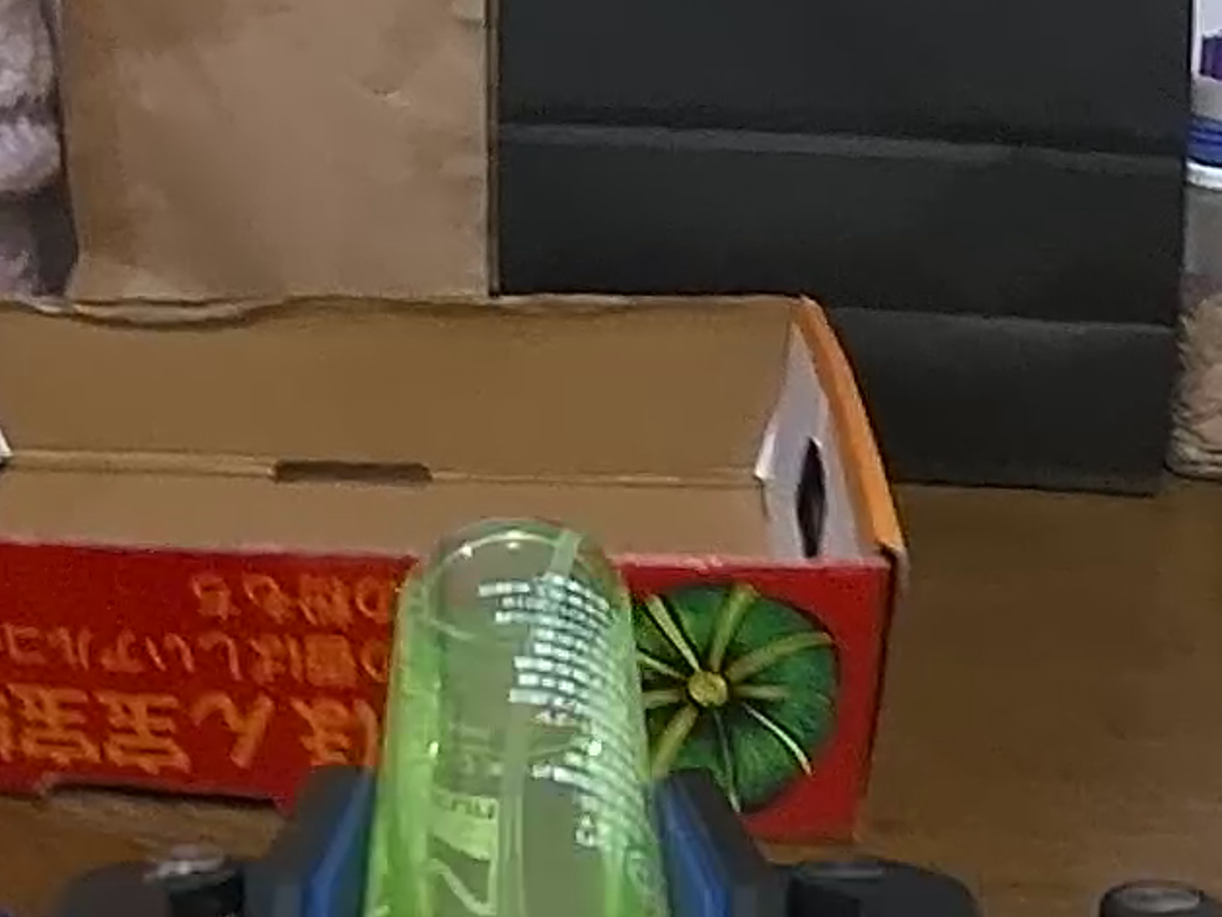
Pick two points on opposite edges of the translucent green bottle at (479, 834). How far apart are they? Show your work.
Actual size ≈ 2.5 cm
Edges: (377, 823), (657, 854)
Size in pixels = √((657 − 377)² + (854 − 823)²) = 282 px
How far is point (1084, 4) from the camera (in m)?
0.456
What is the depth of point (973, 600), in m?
0.426
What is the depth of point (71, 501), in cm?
50.7
